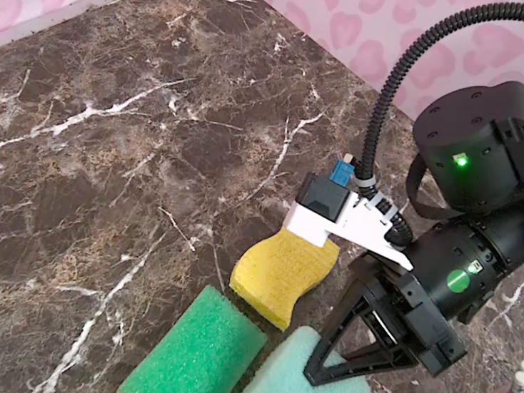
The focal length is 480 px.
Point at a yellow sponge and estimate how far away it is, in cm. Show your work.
Pixel: (280, 269)
Endpoints: (254, 245), (310, 289)
Size in the image = sqrt((310 - 254)**2 + (289 - 245)**2) = 71 px
True size ~ 6.4 cm
Distance = focal length * true size / size in the image = 480 * 6.4 / 71 = 43.3 cm
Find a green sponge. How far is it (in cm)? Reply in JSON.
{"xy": [185, 379], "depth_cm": 36.6}
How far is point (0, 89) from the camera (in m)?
0.489
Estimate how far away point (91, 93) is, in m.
0.523
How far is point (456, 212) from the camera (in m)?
0.315
